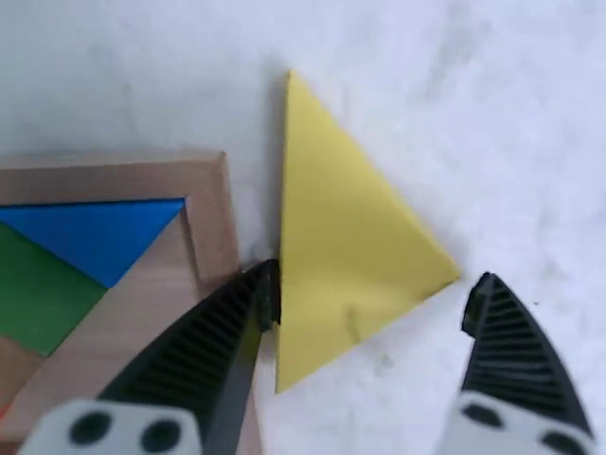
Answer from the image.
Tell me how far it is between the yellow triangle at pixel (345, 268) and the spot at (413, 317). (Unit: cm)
About 3.3 cm
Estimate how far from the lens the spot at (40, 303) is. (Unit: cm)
About 12.8 cm
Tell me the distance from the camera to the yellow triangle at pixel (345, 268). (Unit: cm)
About 12.5 cm
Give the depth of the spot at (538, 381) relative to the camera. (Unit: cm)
About 8.5 cm
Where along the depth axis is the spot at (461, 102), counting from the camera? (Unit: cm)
About 10.7 cm
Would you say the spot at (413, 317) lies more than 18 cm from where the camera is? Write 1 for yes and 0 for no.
0
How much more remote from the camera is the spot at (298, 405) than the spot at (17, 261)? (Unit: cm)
About 4.0 cm
